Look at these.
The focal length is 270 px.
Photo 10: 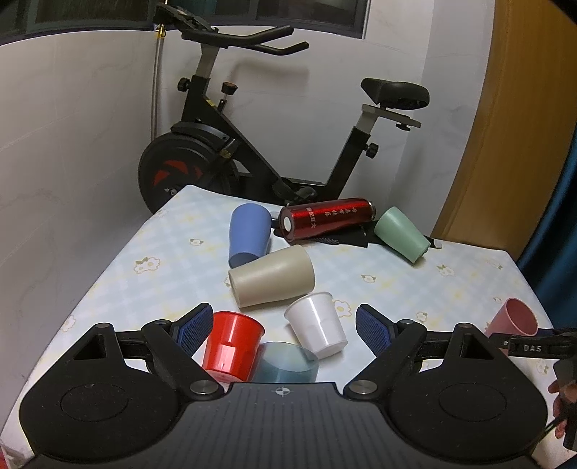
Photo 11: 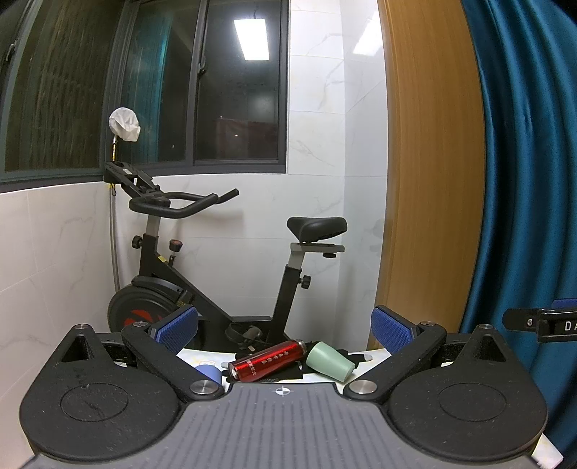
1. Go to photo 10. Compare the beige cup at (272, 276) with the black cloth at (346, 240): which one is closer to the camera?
the beige cup
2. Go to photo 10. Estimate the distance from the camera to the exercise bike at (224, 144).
0.878 metres
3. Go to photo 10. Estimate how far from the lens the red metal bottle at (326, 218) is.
0.478 metres
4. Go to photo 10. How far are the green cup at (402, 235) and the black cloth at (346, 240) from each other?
0.108 metres
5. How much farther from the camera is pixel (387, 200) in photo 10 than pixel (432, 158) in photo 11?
0.629 metres
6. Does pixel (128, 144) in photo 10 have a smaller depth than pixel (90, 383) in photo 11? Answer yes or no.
no
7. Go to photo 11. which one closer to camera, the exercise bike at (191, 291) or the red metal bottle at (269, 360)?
the red metal bottle
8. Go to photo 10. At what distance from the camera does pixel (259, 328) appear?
0.269 metres
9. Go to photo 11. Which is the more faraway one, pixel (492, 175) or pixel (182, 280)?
pixel (182, 280)
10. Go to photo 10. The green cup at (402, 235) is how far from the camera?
0.475 metres
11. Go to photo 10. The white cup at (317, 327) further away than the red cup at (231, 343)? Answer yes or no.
yes
